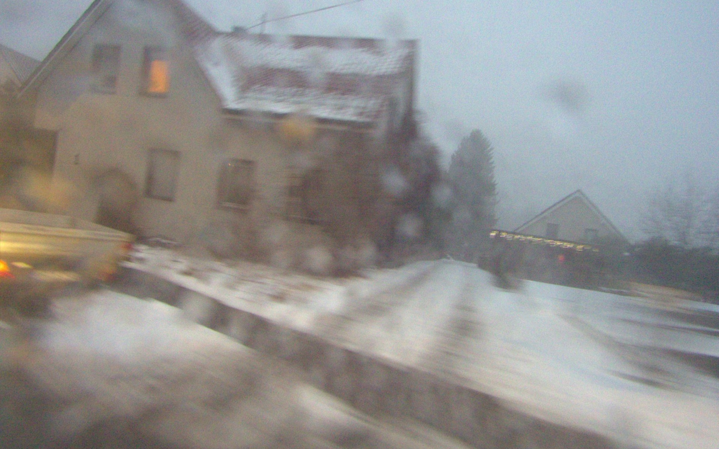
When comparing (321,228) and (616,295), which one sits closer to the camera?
(616,295)

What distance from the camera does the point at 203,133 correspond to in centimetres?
1099

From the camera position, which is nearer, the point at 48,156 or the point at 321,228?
the point at 321,228

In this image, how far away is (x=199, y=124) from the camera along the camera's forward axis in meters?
11.0

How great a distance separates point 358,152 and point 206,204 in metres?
4.87

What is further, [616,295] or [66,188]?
[66,188]

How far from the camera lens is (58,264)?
526 cm

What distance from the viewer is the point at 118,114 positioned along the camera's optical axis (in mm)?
11747

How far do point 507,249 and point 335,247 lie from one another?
21.8m

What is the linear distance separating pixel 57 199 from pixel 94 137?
8.04ft

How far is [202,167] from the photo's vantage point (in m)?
11.0

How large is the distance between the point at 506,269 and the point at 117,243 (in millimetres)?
11906

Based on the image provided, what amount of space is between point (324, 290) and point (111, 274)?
3472 millimetres

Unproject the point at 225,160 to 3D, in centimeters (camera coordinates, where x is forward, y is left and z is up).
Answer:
(1093, 402, 211)

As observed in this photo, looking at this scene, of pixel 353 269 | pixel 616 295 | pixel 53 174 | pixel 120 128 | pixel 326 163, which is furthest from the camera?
pixel 53 174

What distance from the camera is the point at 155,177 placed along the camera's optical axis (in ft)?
38.4

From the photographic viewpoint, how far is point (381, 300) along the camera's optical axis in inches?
286

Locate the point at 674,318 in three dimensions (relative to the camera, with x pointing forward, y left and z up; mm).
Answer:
(3630, -3083, -794)

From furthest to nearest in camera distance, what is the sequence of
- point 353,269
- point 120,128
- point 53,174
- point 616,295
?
point 53,174
point 120,128
point 353,269
point 616,295

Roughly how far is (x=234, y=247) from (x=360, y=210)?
144 inches

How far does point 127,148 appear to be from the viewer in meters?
11.7

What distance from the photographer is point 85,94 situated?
12.0 meters

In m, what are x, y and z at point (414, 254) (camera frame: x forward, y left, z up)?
(17.32, -2.50, -0.92)
